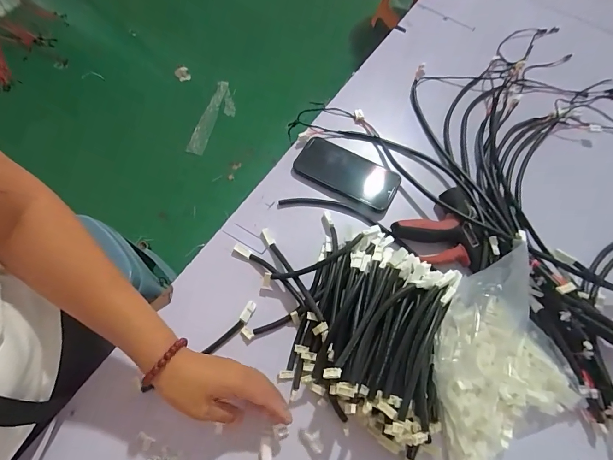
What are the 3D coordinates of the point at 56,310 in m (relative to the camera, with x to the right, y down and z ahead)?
(-0.279, 0.090, 0.389)

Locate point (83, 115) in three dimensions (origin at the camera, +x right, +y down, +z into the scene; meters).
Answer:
(-1.107, -0.569, 1.730)

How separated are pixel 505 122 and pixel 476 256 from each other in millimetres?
291

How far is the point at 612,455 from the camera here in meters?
0.430

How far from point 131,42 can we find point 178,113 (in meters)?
0.403

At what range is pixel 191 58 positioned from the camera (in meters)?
1.747

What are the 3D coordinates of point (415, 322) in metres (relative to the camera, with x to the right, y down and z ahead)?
(0.128, 0.109, 0.409)

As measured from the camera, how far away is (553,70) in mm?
691

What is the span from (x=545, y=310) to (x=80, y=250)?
1.865 feet

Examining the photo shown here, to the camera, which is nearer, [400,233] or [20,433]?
[20,433]

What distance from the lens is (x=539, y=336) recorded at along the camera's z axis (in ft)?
1.503

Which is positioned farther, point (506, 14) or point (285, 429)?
point (506, 14)

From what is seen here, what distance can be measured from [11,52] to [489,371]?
2.244 m

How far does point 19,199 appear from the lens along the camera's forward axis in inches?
12.32

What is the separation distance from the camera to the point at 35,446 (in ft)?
1.300

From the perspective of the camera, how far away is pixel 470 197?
54.2 centimetres

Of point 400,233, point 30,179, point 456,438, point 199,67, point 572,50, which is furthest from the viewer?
point 199,67

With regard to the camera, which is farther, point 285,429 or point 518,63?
point 518,63

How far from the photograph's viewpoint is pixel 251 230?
525 mm

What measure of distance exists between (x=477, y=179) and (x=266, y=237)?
0.356m

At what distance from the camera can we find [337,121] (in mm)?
622

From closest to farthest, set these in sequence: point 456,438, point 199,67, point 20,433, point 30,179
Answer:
point 30,179 < point 20,433 < point 456,438 < point 199,67

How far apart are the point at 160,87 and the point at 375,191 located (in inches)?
63.55
